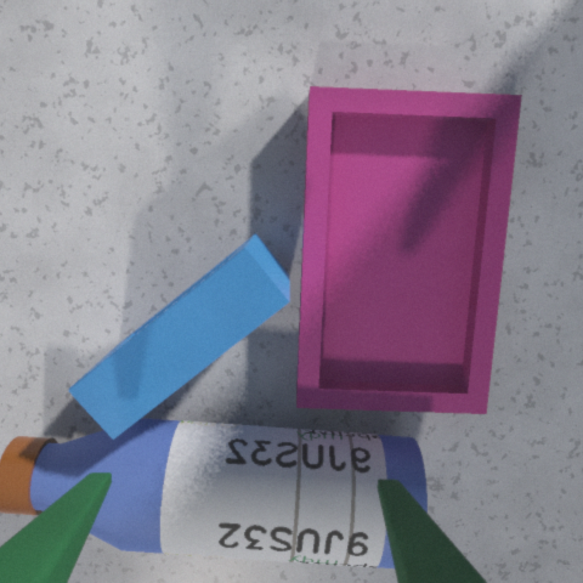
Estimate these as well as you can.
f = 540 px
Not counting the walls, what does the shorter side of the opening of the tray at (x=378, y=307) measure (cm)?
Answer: 6
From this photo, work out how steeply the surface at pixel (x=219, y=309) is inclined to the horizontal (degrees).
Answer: 0
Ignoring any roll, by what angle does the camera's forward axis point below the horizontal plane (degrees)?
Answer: 79
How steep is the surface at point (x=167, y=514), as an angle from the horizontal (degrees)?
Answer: 7
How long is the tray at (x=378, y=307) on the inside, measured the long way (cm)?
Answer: 11
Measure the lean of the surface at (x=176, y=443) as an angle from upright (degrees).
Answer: 24
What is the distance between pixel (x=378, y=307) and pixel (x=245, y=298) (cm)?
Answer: 7
